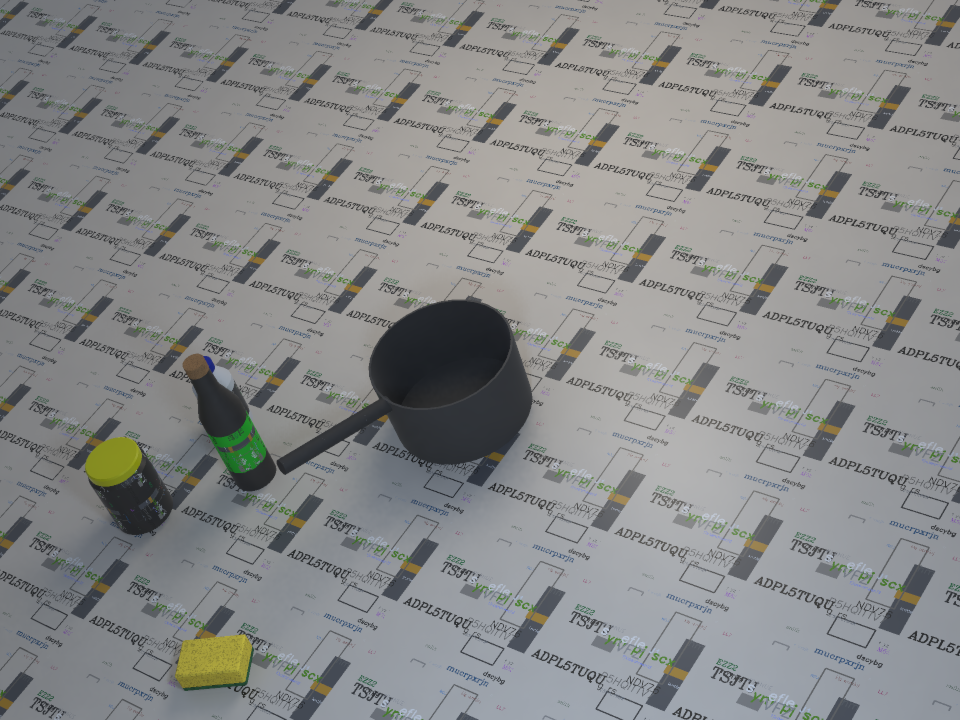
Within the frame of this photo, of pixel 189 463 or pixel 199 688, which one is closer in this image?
pixel 199 688

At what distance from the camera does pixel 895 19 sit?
2830mm

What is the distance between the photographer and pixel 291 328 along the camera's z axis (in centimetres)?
271.8

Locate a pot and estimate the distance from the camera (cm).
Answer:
[437,375], 255.9 cm

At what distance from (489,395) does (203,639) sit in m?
0.479

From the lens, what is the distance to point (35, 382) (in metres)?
2.794

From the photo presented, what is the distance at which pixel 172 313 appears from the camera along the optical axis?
2.818 meters

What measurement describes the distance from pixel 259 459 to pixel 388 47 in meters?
0.964

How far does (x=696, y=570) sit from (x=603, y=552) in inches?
4.89

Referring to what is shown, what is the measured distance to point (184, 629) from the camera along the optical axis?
7.774ft

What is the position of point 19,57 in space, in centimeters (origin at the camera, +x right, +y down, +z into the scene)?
(-87.4, -57.4, 346.6)

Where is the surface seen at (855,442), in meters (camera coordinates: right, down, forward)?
(0.469, 0.103, 2.280)

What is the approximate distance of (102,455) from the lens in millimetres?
2459

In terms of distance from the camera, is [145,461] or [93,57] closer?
[145,461]

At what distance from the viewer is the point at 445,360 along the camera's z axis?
2.565 meters

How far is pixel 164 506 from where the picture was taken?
2.499 metres

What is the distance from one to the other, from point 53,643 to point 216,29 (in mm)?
1353

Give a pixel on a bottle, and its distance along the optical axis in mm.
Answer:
(230, 428), 2421 mm

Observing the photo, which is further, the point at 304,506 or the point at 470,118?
the point at 470,118
